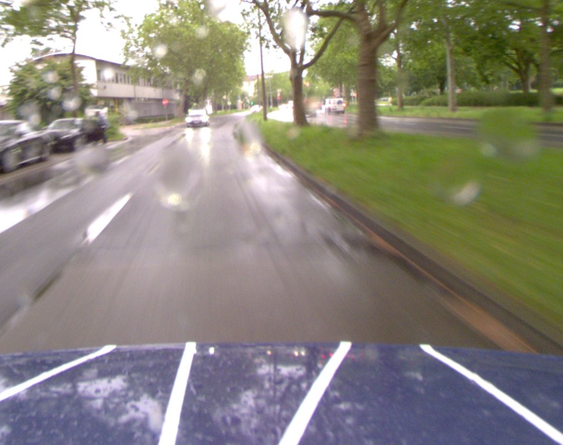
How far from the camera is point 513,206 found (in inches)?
309

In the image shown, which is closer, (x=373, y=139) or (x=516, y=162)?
(x=516, y=162)

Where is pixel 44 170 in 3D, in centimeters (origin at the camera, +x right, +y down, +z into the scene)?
(-722, -143, 1290)

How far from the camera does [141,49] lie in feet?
163

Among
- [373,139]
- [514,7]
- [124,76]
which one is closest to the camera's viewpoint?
[373,139]

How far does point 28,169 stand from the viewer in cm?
1330

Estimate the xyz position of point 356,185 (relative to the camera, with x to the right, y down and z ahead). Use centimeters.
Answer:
(147, -82, 1010)

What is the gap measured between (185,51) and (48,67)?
1537 cm

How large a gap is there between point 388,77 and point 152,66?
33.2 meters

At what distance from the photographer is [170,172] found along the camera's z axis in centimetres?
1197

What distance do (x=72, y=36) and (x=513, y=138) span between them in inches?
891

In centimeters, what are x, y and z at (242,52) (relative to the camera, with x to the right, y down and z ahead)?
(-474, -2009, 5252)

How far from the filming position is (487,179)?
1059cm

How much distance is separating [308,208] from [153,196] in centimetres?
300

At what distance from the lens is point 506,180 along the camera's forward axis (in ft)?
32.8

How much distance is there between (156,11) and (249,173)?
4617cm

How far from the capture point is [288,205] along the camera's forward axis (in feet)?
30.7

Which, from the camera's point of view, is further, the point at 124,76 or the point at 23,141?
the point at 124,76

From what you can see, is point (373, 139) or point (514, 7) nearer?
point (373, 139)

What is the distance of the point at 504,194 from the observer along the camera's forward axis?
8549 millimetres

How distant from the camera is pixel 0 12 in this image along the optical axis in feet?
56.5

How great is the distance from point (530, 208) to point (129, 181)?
25.7 ft

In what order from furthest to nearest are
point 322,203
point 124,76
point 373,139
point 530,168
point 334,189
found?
point 124,76, point 373,139, point 530,168, point 334,189, point 322,203
